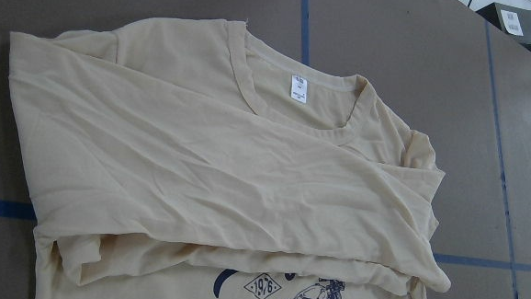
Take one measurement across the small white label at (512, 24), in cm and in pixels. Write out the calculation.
Real span ~ 4.8 cm
Endpoints: (508, 11), (515, 34)
Span in the image = sqrt((515 - 508)**2 + (34 - 11)**2) = 24 px
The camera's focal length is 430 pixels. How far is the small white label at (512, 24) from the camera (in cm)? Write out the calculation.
Depth = focal length * real span / span in the image = 430 * 4.8 / 24 = 86.0 cm
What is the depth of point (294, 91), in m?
0.417
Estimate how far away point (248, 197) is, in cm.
35.1
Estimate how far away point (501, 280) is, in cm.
58.2
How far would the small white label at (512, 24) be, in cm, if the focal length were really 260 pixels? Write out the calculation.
Depth = focal length * real span / span in the image = 260 * 4.8 / 24 = 52.0 cm
